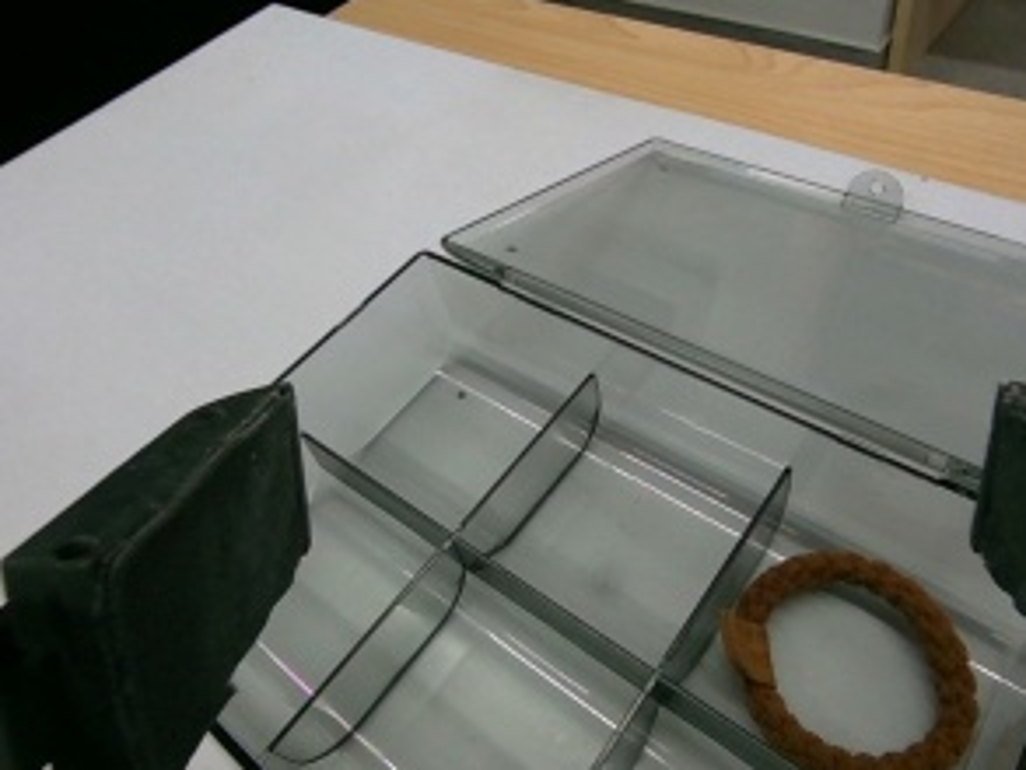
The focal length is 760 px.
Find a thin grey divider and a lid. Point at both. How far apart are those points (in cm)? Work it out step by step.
Thin grey divider: pixel (541, 467), depth: about 20.5 cm
Lid: pixel (866, 313), depth: about 23.9 cm
Gap across the image: about 11.0 cm
Depth gap = 23.9 - 20.5 = 3.4 cm
Distance = sqrt(gap across the image^2 + depth gap^2) = sqrt(11.0^2 + 3.4^2) = 11.5 cm
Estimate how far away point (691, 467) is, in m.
0.21
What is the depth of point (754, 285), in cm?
25.4
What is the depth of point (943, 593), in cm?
17.9
